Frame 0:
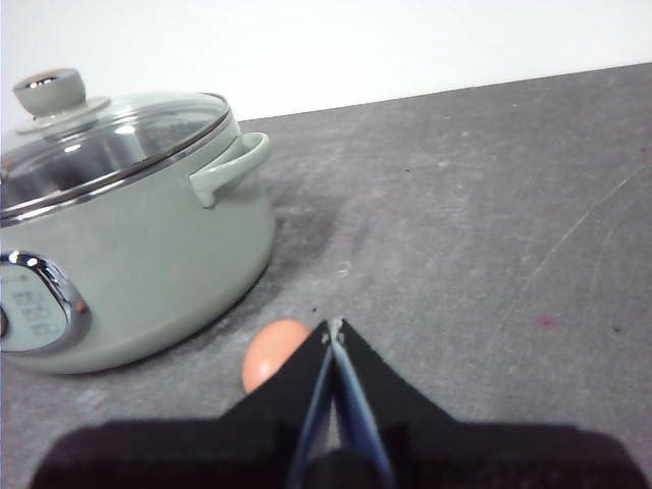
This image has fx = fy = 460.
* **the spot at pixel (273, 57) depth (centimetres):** 78.1
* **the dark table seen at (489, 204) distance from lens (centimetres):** 41.6
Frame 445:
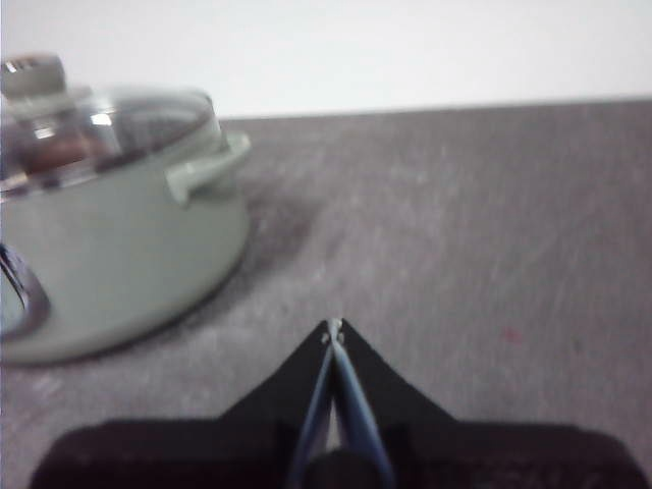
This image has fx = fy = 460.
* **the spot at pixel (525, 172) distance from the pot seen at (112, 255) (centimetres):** 40.5
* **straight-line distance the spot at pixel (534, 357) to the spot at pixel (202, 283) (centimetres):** 22.7
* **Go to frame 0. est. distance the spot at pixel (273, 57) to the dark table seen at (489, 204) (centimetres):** 52.0
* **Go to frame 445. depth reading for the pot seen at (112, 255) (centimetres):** 28.3
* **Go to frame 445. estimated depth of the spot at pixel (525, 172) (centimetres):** 48.9
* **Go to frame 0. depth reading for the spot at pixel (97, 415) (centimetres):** 30.4
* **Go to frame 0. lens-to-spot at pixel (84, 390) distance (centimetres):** 32.8
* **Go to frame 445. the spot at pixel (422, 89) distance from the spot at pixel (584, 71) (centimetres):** 22.9
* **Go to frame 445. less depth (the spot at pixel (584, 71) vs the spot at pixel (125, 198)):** spot at pixel (125, 198)
